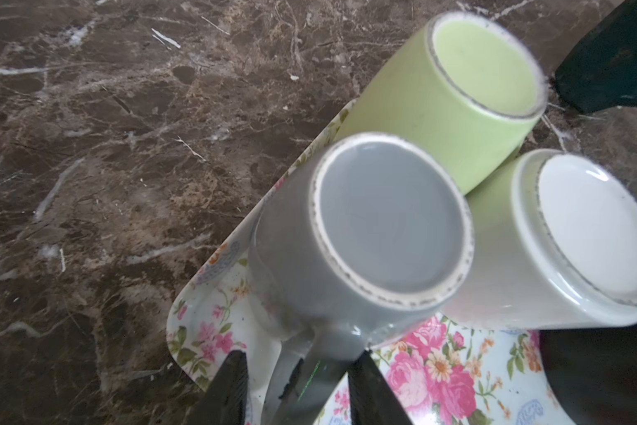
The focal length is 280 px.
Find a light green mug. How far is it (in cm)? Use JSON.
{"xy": [458, 94], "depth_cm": 10.4}
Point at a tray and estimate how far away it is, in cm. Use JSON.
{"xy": [480, 404], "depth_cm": 17.0}
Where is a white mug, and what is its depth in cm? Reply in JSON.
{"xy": [568, 266], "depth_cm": 11.5}
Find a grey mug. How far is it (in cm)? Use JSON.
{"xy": [362, 251], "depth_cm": 7.3}
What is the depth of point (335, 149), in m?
0.083
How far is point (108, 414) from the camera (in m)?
0.134
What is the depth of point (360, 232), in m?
0.075
